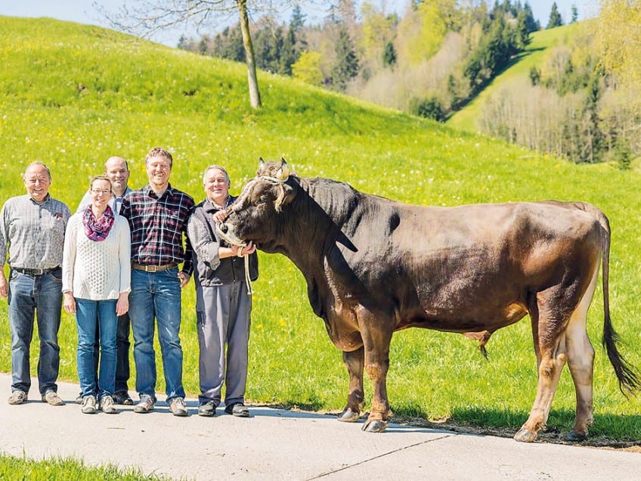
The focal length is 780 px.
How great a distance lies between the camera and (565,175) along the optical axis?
768 inches

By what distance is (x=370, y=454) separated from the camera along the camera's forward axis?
6.19m

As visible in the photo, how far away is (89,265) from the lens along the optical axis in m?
7.53

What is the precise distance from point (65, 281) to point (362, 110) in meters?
19.5

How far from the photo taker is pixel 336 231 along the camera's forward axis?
287 inches

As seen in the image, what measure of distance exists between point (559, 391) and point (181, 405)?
4.05m

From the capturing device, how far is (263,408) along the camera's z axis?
8.22 m

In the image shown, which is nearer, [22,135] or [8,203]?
[8,203]

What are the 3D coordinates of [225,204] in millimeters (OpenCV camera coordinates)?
(-939, -356, 7730)

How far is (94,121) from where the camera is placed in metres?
21.5

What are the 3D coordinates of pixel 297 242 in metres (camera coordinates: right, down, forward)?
(-0.22, 0.02, 7.38)

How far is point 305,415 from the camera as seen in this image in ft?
25.7

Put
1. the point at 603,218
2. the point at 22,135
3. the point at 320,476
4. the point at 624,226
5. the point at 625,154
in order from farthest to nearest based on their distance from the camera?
the point at 625,154
the point at 22,135
the point at 624,226
the point at 603,218
the point at 320,476

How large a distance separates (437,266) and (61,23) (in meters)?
40.6

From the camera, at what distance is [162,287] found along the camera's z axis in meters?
7.69

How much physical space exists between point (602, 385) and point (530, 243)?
2.77 meters

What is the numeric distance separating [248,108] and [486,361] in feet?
53.4

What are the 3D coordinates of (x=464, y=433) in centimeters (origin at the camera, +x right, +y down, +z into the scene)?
(132, 177, 717)

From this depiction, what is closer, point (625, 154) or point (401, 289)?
point (401, 289)

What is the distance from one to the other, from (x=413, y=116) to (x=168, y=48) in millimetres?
16033

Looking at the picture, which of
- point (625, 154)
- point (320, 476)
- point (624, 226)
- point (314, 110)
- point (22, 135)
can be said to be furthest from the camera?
point (625, 154)

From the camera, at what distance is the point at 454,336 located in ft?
35.0
